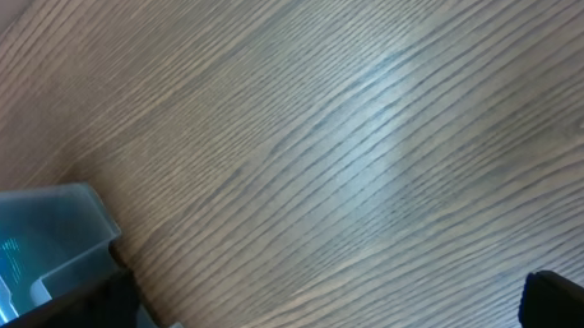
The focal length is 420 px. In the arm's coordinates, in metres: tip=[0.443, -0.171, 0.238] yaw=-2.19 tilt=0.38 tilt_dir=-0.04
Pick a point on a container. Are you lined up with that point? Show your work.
Container: at (31, 238)
Where the gripper would land: (396, 150)
Error right in the image ≈ -0.284 m
Error up in the image ≈ -0.072 m
Image right, in the arm's axes = (cos(yaw), sin(yaw)) = (cos(-2.19), sin(-2.19)) = (-0.580, -0.814)
Image up, in the arm's axes = (-sin(yaw), cos(yaw)) = (0.814, -0.580)
Move = error right × image right + error up × image up = -0.284 × (-0.580, -0.814) + (-0.072) × (0.814, -0.580) = (0.106, 0.273) m
Goal = tip + move = (0.443, -0.171) + (0.106, 0.273) = (0.549, 0.102) m
Length of the move = √(0.106² + 0.273²) = 0.293 m
Lined up (within 0.02 m)? 0.293 ≥ 0.02, so no
